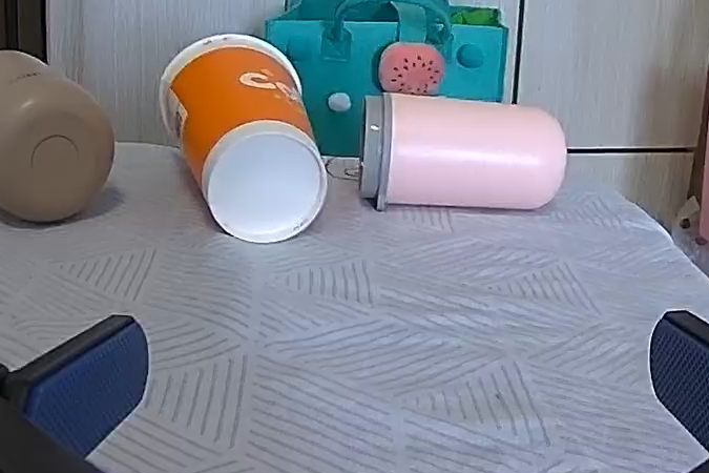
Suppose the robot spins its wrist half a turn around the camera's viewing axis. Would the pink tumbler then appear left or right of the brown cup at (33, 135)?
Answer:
Left.
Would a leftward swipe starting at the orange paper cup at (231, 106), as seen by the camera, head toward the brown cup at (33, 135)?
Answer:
Yes.
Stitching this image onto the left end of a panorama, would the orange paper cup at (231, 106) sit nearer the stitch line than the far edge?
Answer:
No.
